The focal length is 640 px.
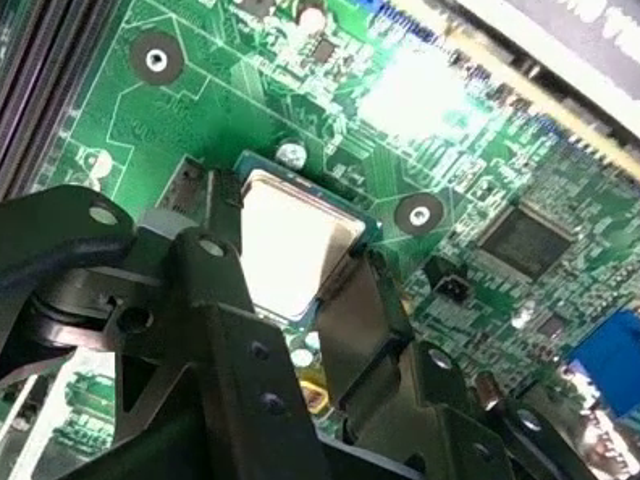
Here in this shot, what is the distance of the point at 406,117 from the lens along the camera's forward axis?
0.16 m

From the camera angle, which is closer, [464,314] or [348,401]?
[348,401]

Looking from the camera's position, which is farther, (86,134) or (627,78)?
(86,134)

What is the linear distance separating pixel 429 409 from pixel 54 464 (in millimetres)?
138

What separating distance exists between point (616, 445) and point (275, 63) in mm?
146

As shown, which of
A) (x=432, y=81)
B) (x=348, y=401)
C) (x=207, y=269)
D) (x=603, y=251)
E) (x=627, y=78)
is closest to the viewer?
(x=627, y=78)

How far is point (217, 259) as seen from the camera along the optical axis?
0.357 feet

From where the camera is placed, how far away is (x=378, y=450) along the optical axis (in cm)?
11.2

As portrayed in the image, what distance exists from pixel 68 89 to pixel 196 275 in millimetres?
67

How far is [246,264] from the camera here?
0.16 m

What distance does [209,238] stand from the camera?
0.377 ft

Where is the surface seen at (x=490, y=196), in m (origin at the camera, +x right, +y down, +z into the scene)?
(0.042, -0.011, 0.168)

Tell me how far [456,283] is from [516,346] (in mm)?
37

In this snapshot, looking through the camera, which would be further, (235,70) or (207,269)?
(235,70)

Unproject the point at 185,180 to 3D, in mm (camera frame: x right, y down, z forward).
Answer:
(-33, -15, 155)

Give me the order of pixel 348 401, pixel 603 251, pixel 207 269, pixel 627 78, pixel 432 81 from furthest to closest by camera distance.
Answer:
pixel 603 251, pixel 432 81, pixel 348 401, pixel 207 269, pixel 627 78

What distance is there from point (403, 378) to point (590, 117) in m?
0.06

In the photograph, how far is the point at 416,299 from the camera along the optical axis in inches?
7.13

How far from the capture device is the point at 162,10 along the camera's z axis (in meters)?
0.14

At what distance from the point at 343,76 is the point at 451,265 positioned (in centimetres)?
5.7

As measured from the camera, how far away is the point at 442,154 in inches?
6.34

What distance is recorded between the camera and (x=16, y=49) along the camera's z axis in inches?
5.32

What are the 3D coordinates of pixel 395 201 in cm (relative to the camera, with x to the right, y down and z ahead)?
(1.8, -1.0, 16.6)
